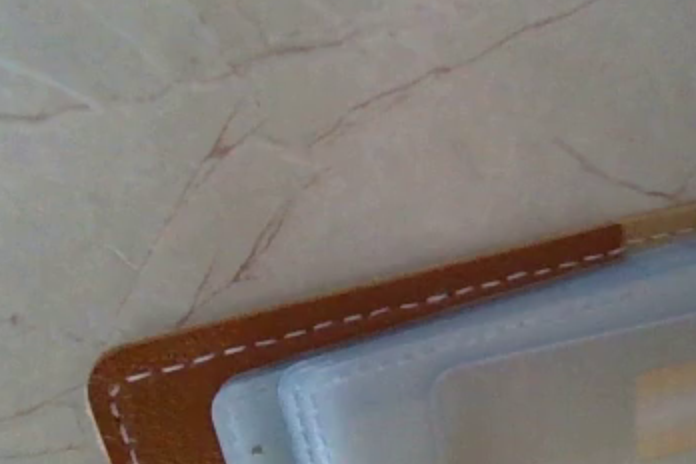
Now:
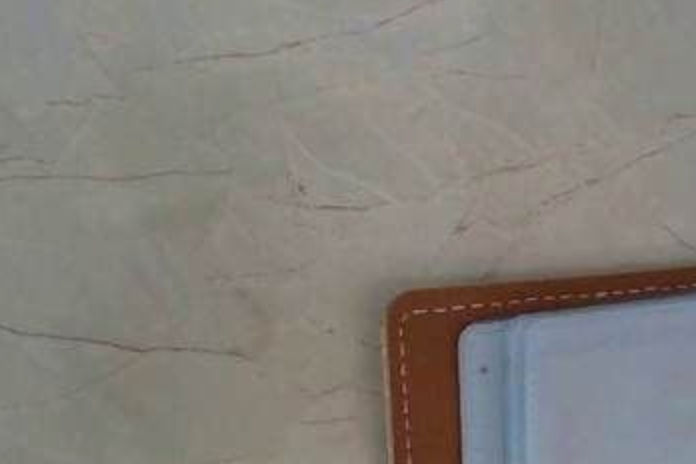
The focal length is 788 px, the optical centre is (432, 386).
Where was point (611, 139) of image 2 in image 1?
out of view
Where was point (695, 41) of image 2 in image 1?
out of view
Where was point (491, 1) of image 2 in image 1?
out of view
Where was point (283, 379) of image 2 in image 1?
out of view
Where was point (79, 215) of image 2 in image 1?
out of view
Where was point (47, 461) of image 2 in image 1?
out of view
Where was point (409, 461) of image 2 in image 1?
out of view
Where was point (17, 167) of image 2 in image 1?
out of view
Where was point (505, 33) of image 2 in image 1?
out of view
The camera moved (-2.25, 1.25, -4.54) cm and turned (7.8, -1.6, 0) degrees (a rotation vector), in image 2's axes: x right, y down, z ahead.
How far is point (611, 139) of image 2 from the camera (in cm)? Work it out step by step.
In image 1: out of view, so can't triangulate
Estimated depth: about 12.4 cm
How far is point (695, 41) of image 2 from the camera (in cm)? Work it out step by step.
In image 1: out of view, so can't triangulate
Estimated depth: about 12.3 cm
